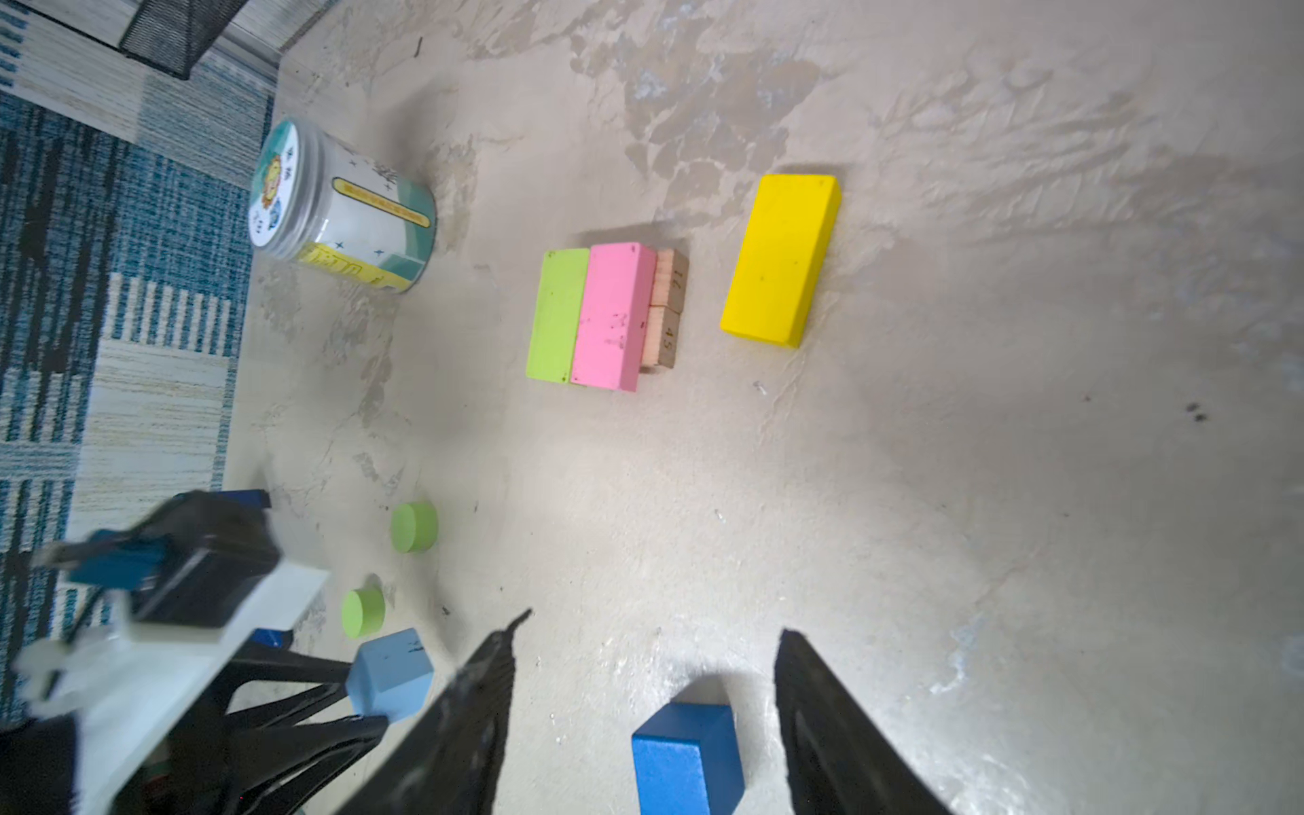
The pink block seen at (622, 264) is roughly 3.1 centimetres across.
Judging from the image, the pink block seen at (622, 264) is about 6.0 centimetres long.
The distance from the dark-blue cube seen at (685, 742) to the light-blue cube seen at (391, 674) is 16.4 centimetres.
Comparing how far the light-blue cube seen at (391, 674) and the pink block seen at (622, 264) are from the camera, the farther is the light-blue cube.
